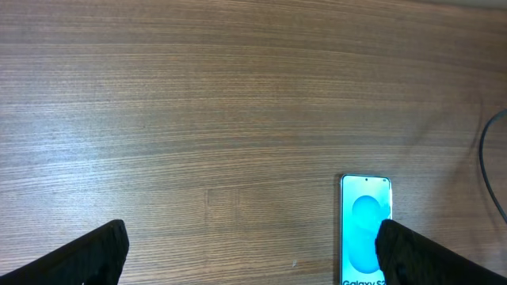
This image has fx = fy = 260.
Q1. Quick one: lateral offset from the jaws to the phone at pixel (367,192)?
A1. 147 mm right.

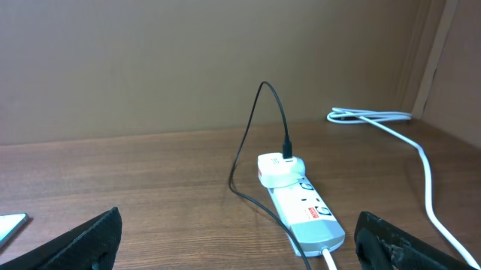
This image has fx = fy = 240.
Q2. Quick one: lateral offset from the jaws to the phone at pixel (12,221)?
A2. 332 mm left.

